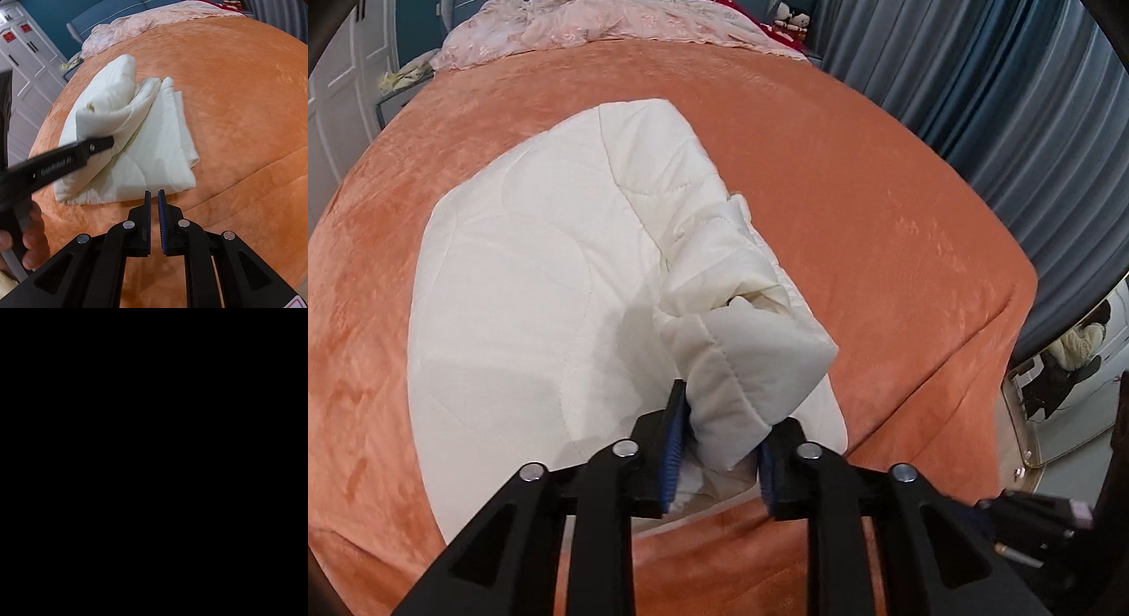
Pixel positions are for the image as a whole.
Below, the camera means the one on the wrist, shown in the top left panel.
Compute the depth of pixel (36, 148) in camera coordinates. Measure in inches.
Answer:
22.7 inches
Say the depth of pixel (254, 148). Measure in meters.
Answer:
0.217 meters
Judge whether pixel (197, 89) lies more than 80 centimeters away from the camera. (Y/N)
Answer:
N
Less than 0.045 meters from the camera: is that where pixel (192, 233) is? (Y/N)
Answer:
N
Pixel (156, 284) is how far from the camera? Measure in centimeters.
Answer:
15.8 centimeters
